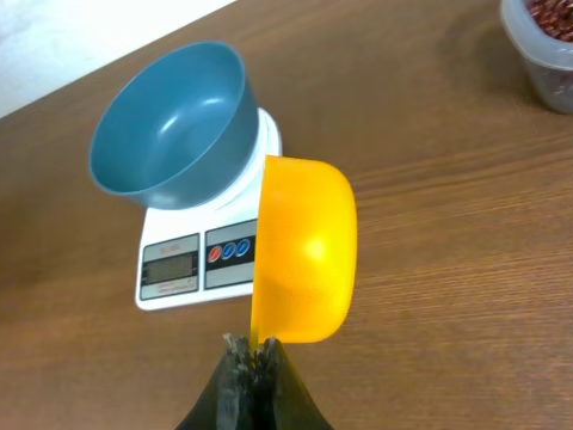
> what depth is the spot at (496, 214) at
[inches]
It's 11.2 in away.
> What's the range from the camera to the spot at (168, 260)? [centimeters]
Its depth is about 36.1 cm.
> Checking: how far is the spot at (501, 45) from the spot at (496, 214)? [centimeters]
It's about 16.9 cm.
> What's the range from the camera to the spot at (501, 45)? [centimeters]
It's 35.2 cm away.
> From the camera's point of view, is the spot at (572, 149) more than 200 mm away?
yes
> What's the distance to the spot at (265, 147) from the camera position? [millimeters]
362 mm from the camera.
